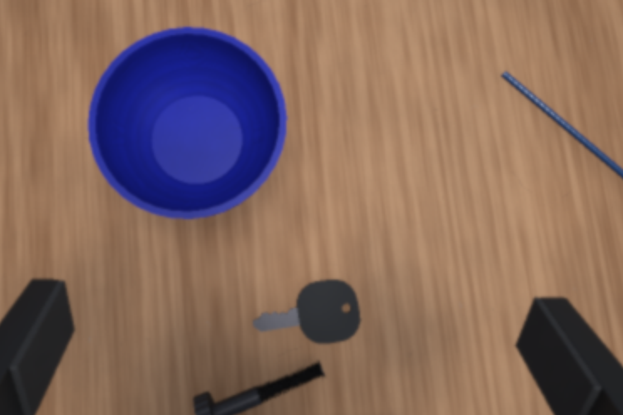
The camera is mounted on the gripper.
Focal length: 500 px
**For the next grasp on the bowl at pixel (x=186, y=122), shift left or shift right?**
Left.

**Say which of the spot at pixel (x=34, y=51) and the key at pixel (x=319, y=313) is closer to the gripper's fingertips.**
The key at pixel (x=319, y=313).

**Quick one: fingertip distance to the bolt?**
109 mm.

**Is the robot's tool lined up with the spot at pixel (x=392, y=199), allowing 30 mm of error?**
No.

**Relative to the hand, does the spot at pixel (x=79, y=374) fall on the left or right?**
Left.

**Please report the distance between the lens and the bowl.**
239 mm.

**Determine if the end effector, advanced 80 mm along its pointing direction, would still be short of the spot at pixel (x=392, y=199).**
Yes.

